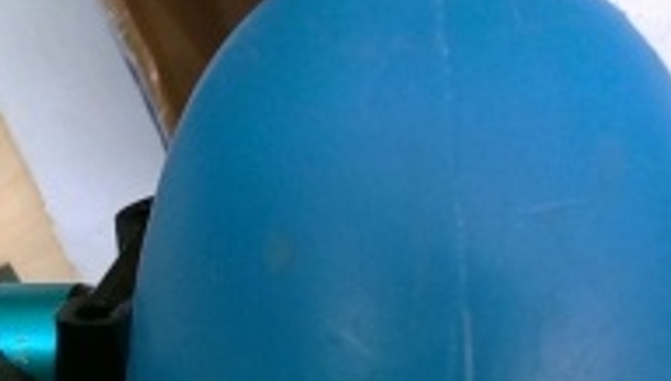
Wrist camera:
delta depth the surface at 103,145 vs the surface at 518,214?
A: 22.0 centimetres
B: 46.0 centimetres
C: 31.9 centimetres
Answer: C: 31.9 centimetres
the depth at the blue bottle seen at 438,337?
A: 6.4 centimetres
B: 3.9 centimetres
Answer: A: 6.4 centimetres
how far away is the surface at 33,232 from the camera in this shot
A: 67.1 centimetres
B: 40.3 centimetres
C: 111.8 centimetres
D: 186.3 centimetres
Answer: B: 40.3 centimetres
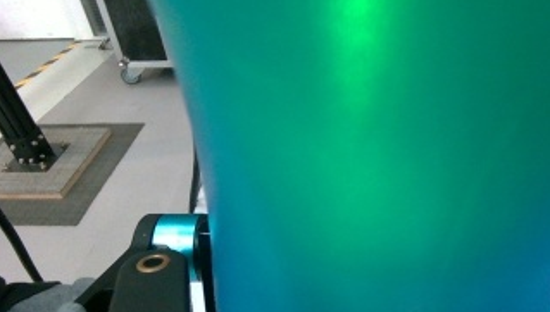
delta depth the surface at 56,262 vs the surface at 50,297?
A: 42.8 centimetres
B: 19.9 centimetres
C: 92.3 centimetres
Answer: C: 92.3 centimetres
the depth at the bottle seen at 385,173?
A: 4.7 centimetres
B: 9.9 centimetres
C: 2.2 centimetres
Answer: A: 4.7 centimetres
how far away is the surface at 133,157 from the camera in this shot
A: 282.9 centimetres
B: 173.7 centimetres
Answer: B: 173.7 centimetres
